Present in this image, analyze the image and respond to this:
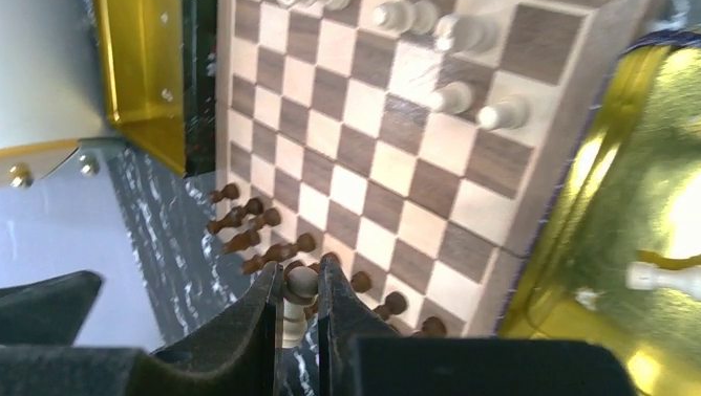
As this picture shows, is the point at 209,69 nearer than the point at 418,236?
No

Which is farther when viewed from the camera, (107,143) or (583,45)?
(107,143)

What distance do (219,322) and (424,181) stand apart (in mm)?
198

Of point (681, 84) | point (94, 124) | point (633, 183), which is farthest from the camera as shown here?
point (94, 124)

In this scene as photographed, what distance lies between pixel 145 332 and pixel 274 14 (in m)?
0.67

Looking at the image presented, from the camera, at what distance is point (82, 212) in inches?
28.10

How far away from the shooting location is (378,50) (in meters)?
0.27

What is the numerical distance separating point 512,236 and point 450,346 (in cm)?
22.5

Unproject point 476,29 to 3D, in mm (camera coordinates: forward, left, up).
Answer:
(211, -57, 76)

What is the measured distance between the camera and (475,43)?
0.699 feet

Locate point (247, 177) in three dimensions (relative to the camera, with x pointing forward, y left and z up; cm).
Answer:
(39.6, 9.1, 1.8)

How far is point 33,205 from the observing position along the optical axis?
66.4 cm

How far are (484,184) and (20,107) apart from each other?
0.44 metres

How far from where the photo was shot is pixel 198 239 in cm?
54.5

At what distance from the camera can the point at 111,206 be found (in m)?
0.75

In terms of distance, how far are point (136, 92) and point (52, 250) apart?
344mm

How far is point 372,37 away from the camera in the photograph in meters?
0.27

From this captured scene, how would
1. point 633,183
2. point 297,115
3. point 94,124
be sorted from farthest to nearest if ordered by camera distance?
point 94,124 > point 297,115 > point 633,183

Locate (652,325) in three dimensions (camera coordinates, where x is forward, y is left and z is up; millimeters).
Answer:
(231, -150, -64)

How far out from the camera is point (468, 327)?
0.919 feet

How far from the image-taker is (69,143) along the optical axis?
0.46 metres

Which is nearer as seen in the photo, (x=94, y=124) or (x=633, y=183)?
(x=633, y=183)

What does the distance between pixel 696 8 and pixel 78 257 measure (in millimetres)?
793
